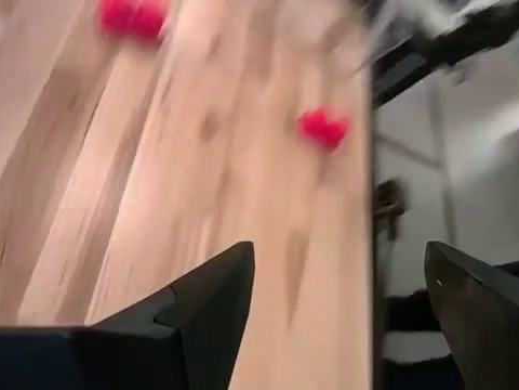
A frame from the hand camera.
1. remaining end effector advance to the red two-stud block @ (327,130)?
39.0 cm
